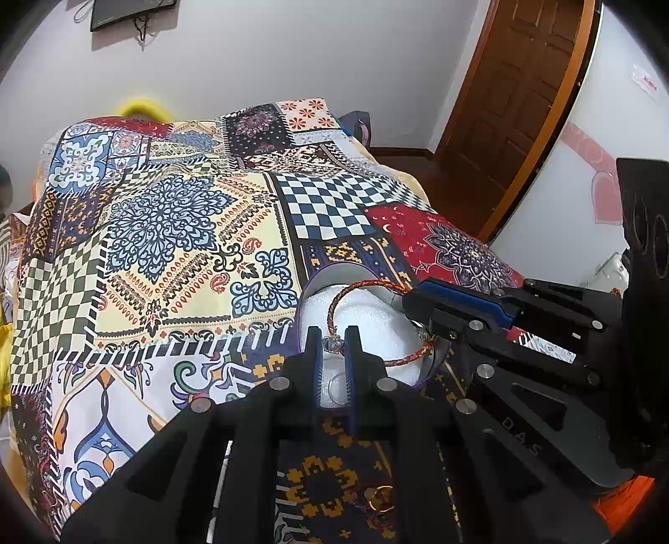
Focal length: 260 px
Query: Could you work out the distance between the spot at (297, 75) and the white-lined jewelry box at (376, 331)?
Result: Roughly 54.6 in.
Query: Depth check: which is nearer the camera, the white-lined jewelry box at (376, 331) or the spot at (488, 124)?
Result: That would be the white-lined jewelry box at (376, 331).
Query: Which of the two, the spot at (269, 368) or the spot at (314, 451), is further from the camera?
Result: The spot at (269, 368), I'd say.
Query: Determine the distance from the spot at (269, 368) to the spot at (222, 384).
Result: That's roughly 1.3 in.
Query: Which of the spot at (362, 254) and the spot at (222, 384) is the camera farther from?
Result: The farther one is the spot at (362, 254).
Query: From where the camera sits, does the spot at (297, 75) lie nearer than the spot at (236, 286)?
Result: no
